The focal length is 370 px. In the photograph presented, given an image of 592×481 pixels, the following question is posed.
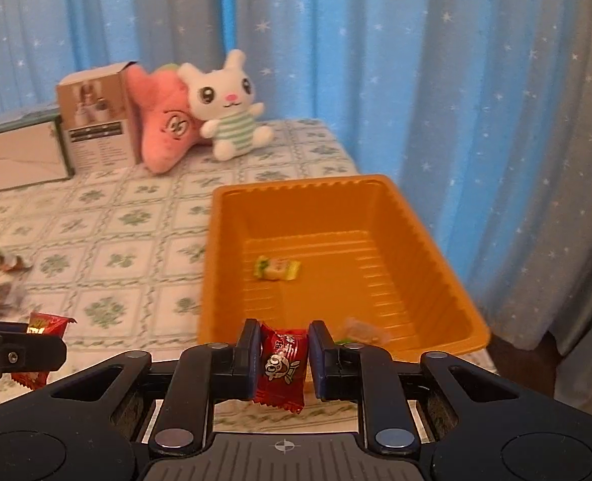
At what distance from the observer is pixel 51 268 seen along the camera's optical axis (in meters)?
0.415

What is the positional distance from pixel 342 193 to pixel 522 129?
693 mm

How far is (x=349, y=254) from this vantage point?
43.3 centimetres

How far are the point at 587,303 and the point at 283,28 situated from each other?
121.0 centimetres

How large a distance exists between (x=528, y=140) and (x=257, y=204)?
79.7cm

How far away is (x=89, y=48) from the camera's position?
2.658 feet

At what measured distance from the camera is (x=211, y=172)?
604mm

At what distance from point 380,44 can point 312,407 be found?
2.496ft

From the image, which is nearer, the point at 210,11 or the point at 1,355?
the point at 1,355

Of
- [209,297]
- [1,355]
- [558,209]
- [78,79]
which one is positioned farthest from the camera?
[558,209]

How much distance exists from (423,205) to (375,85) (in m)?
0.335

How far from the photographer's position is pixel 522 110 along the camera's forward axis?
794mm

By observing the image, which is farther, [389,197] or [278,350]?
[389,197]

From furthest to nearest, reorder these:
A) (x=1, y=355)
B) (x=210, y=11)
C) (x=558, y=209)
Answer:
1. (x=558, y=209)
2. (x=210, y=11)
3. (x=1, y=355)

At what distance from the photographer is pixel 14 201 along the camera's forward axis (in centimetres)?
55.7

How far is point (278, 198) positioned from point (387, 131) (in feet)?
1.793

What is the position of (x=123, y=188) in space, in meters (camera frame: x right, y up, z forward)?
(-0.281, 0.085, 0.569)

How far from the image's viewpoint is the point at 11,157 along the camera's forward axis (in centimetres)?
56.3

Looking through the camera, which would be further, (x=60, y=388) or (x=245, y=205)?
(x=245, y=205)

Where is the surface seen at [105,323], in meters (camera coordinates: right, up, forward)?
(-0.195, -0.086, 0.347)

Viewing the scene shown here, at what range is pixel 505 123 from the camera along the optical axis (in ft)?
2.689

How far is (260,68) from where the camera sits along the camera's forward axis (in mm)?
758

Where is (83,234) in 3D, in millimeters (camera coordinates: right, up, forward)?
(-296, 8, 469)
